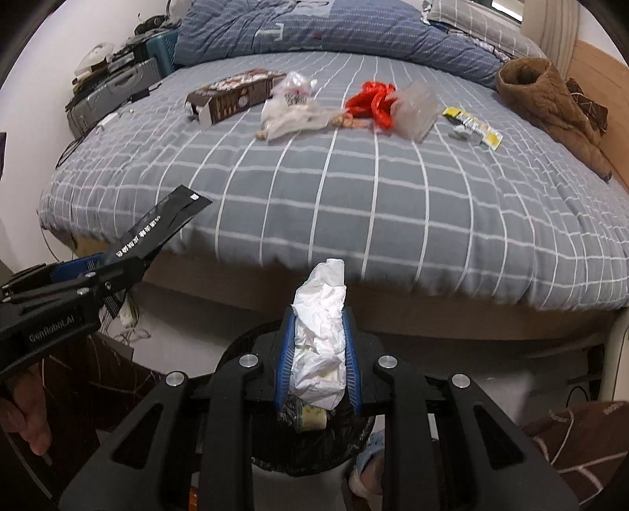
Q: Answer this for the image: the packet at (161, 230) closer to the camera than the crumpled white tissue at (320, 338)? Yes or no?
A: no
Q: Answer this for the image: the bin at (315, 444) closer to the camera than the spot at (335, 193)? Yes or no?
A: no
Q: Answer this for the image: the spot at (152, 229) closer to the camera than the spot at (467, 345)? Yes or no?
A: yes
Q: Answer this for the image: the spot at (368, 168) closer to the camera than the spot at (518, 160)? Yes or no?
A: yes
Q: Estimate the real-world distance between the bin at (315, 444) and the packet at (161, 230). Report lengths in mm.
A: 467 mm
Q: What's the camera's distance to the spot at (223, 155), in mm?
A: 251 mm
